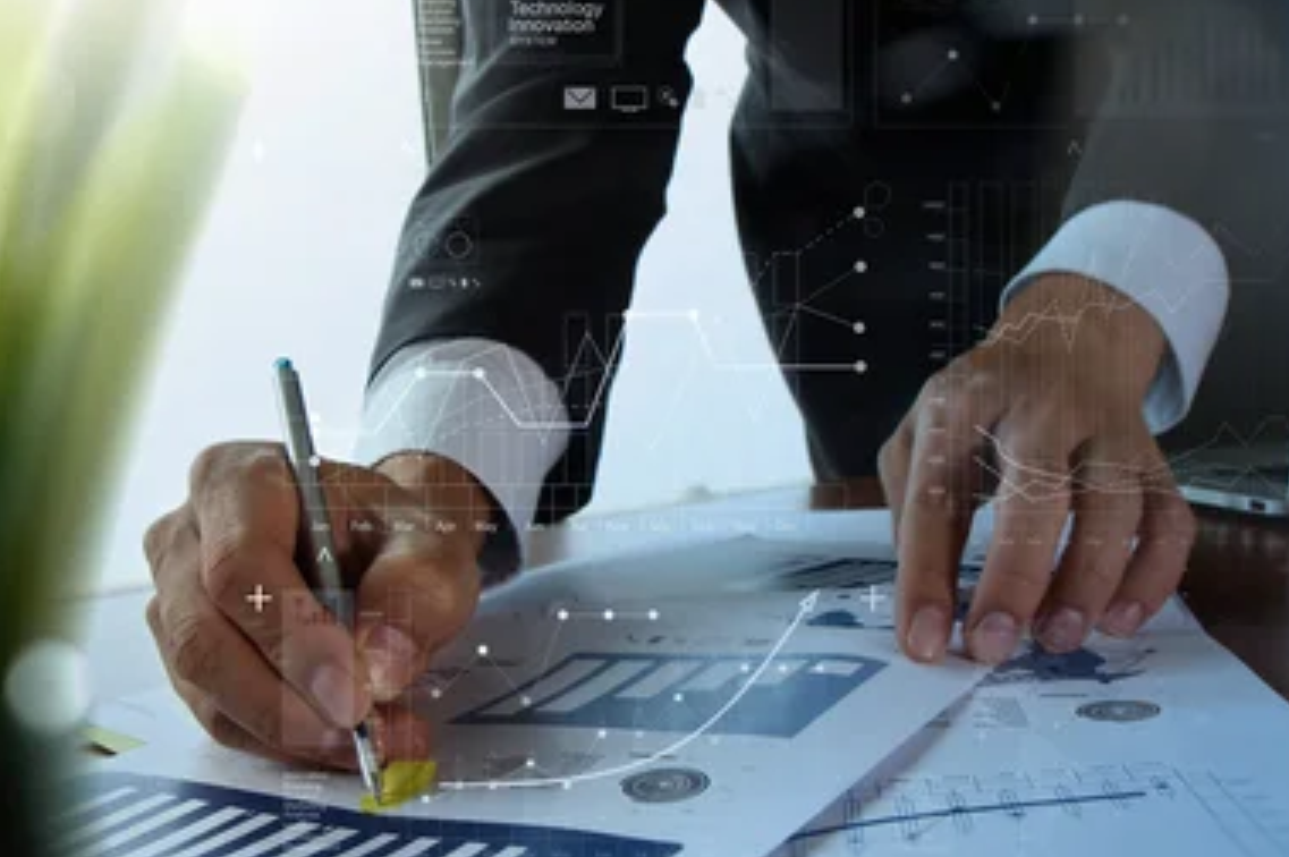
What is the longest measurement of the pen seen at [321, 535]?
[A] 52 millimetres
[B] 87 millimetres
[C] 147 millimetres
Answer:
[C] 147 millimetres
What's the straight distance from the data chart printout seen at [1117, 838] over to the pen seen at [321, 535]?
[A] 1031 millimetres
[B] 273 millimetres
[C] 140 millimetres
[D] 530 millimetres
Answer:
[B] 273 millimetres
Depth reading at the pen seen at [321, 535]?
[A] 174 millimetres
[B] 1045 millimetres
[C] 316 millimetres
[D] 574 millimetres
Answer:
[D] 574 millimetres
